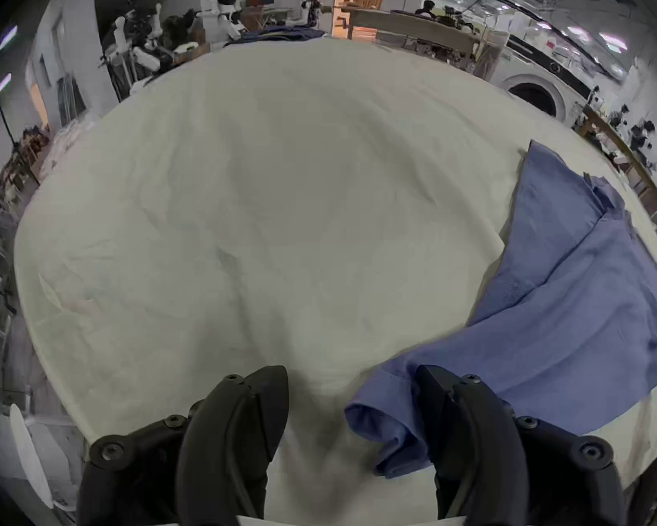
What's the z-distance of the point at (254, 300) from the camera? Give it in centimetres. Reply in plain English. The point at (254, 300) is at a depth of 11.7 centimetres.
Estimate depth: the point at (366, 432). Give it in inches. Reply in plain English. The point at (366, 432) lies at roughly 3.9 inches from the camera.
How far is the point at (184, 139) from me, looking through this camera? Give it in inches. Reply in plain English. From where the picture was taken, the point at (184, 139) is about 7.6 inches away.
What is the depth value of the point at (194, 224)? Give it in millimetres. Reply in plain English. The point at (194, 224) lies at roughly 140 millimetres from the camera.
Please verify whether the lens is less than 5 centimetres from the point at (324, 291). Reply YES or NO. NO.
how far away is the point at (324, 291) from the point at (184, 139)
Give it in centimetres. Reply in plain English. Measured point to point, the point at (184, 139) and the point at (324, 291) are 22.2 centimetres apart.
